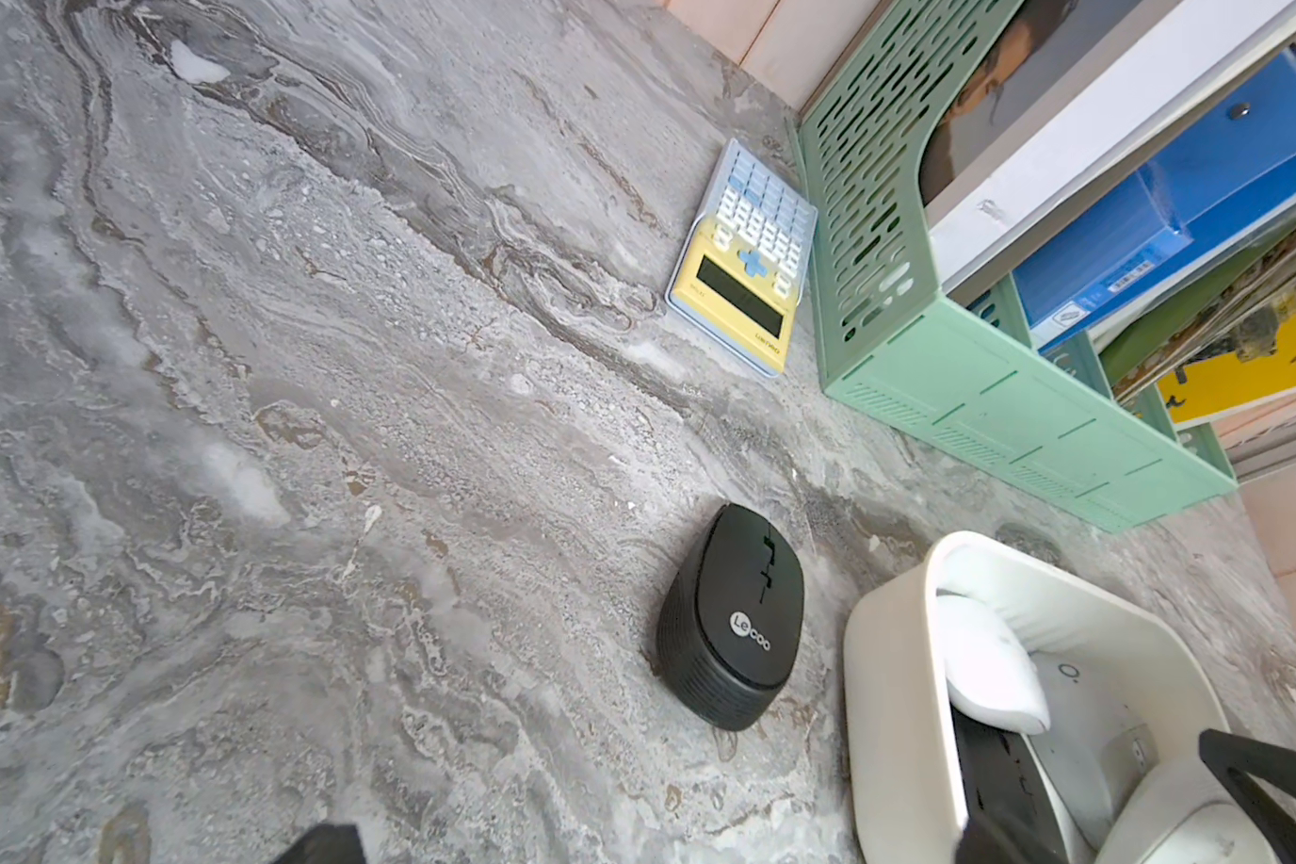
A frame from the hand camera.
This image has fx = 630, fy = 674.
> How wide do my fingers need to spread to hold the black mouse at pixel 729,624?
5.6 cm.
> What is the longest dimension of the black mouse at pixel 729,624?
8.5 cm.
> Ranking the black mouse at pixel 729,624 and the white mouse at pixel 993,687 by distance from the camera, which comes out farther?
The white mouse.
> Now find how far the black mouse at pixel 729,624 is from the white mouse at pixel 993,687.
13.4 cm.
